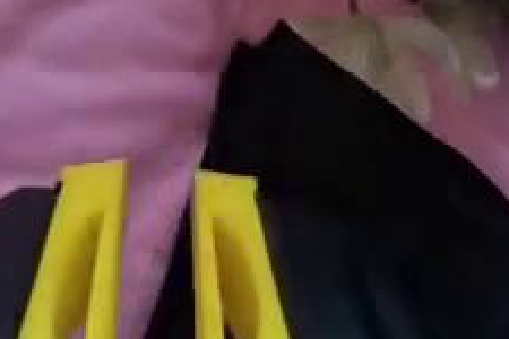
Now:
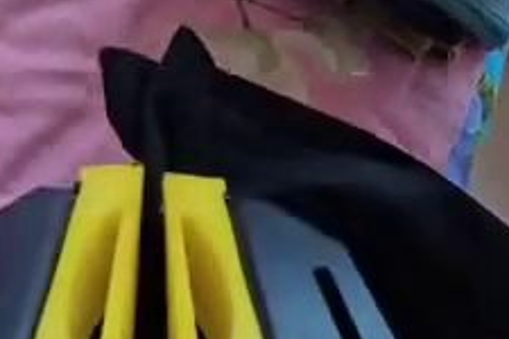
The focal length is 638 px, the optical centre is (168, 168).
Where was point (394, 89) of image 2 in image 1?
out of view
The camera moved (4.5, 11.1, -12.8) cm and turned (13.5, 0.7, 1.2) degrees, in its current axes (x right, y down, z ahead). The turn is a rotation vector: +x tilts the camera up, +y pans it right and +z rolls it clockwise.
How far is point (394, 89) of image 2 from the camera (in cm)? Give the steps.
In image 1: out of view, so can't triangulate
Depth ≈ 53.4 cm
